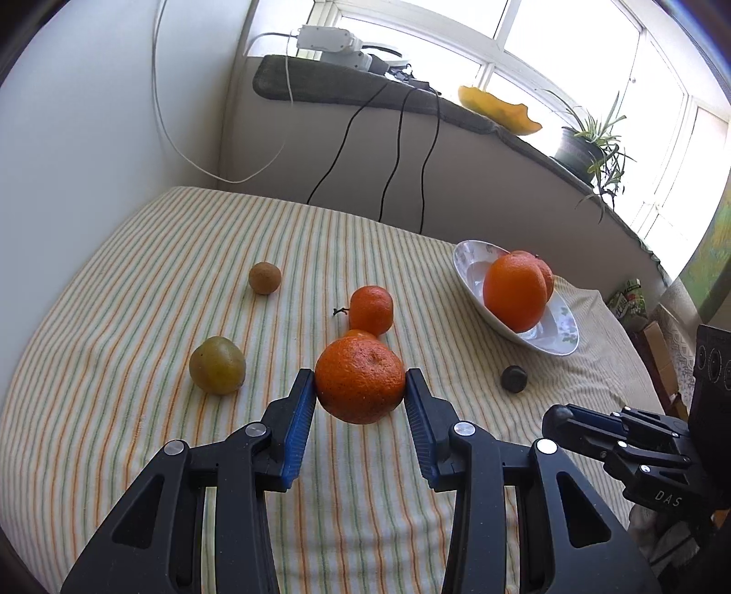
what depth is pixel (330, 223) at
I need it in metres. 0.31 metres.
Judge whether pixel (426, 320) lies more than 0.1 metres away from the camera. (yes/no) Yes.
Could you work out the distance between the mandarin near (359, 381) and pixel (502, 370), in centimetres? 17 centimetres.
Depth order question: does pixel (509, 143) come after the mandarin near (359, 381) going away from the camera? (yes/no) Yes.
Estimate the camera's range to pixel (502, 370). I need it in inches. 9 inches.
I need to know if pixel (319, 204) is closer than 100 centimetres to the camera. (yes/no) Yes.
